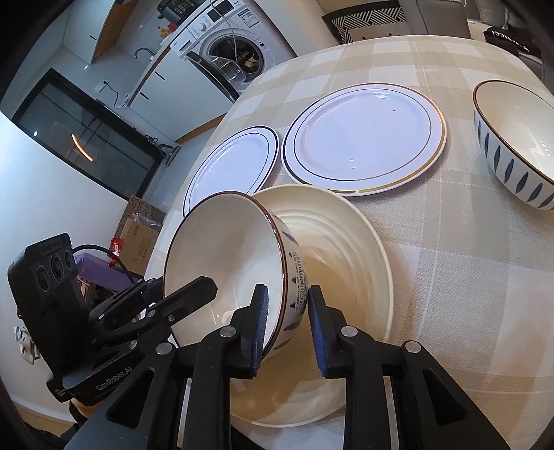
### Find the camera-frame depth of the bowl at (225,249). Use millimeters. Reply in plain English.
170mm from the camera.

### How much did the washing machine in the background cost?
Can't tell from the photo.

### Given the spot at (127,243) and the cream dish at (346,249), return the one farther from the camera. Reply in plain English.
The spot at (127,243) is the more distant one.

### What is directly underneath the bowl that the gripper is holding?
A large cream plate is underneath it.

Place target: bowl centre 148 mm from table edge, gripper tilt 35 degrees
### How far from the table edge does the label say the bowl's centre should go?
148 mm

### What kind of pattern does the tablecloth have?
It has a pale checked pattern in beige and white.

